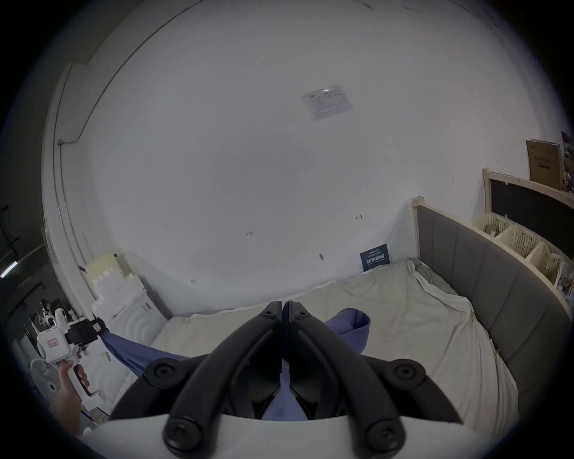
- Depth estimate for pixel (278,222), please. Say it as you would aloud.
- ninety-three centimetres
- What's the distance to pixel (417,191) from the camera position? Say it as you would aloud.
- seventy-eight centimetres
- Pixel (389,225) vs pixel (171,320): is the first one farther from the camera? Return a boolean.
- false
- Pixel (354,232) is how far from the camera? Say it as you would aloud.
- ninety centimetres
- What's the depth of pixel (288,180) in this frame? Say it as you would aloud.
- eighty-five centimetres
- For this image, determine the depth of pixel (216,129). Say it as you would aloud.
- seventy-eight centimetres
